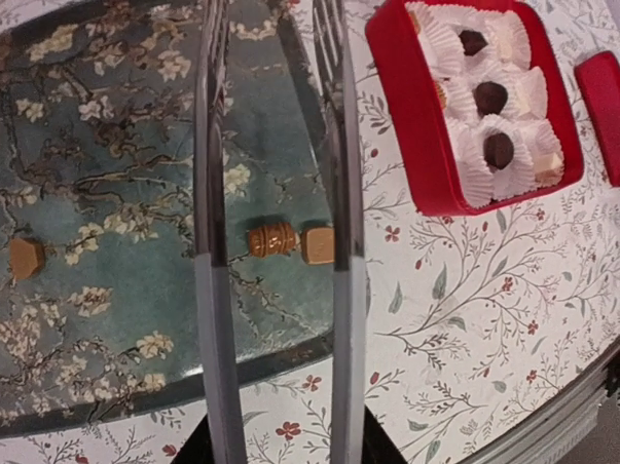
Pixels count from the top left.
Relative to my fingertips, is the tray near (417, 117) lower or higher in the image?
Higher.
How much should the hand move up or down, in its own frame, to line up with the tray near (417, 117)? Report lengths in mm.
69 mm up.
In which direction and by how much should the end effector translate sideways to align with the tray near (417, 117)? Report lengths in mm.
93 mm right.
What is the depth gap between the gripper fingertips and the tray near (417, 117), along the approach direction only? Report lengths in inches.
Around 7.3 in.
